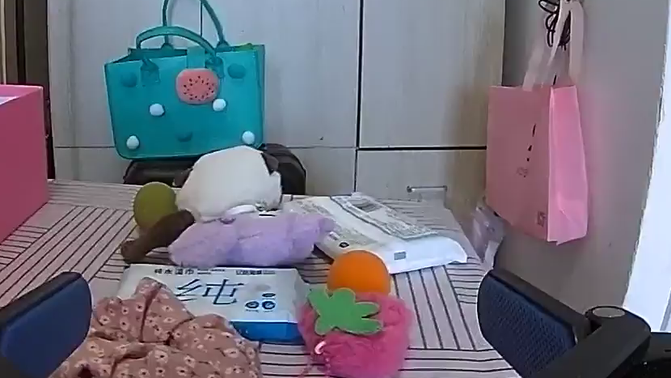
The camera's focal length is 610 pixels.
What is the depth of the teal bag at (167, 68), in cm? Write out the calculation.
Actual size: about 30.9 cm
Opposite edges: (104, 72), (264, 63)
Apparent size = sqrt((264 - 104)^2 + (72 - 63)^2) = 160 px
Distance = focal length * actual size / apparent size = 610 * 30.9 / 160 = 117.8 cm
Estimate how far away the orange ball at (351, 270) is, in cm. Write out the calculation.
Actual size: about 3.8 cm
Opposite edges: (329, 268), (389, 275)
Apparent size = sqrt((389 - 329)^2 + (275 - 268)^2) = 60 px
Distance = focal length * actual size / apparent size = 610 * 3.8 / 60 = 38.6 cm
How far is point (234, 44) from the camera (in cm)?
129.2
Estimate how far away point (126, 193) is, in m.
0.587
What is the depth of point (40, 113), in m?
0.536
